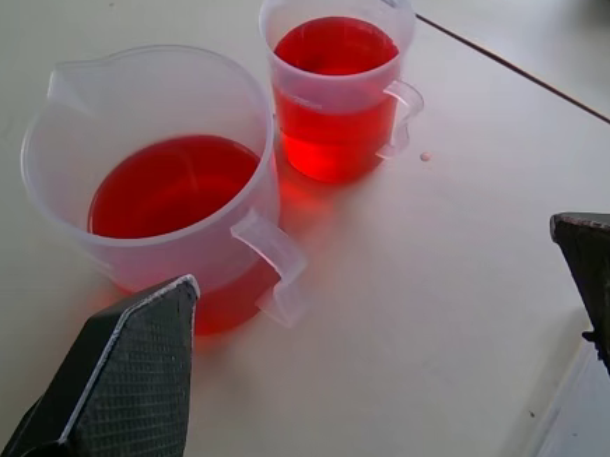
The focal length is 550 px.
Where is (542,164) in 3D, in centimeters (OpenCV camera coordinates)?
(13.0, -3.5, 29.7)

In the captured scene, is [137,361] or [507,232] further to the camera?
[507,232]

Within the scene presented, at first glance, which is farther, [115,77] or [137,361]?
[115,77]

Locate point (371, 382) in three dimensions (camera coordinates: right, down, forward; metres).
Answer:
(0.030, 0.068, 0.242)

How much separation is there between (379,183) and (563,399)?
13.7 centimetres

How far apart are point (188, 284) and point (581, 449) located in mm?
199

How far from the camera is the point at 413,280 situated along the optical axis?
0.267m

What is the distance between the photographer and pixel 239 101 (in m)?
0.235

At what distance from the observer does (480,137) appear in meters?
0.307

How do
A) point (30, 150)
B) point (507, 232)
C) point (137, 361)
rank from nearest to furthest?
point (137, 361), point (30, 150), point (507, 232)

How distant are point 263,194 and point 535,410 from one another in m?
0.149

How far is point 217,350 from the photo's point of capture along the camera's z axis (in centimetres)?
24.9

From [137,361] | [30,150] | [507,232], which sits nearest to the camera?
[137,361]

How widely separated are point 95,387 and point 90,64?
184 mm

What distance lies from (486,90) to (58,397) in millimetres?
309

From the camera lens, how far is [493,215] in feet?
0.928

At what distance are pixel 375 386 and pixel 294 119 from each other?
0.434ft

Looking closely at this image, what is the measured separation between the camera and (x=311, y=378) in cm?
24.3

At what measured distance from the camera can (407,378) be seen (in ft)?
0.796

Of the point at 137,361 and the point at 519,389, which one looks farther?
the point at 519,389

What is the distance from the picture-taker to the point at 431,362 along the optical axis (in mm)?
246

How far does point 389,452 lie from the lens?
227mm

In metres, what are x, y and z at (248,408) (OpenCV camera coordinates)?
(-0.024, 0.078, 0.236)
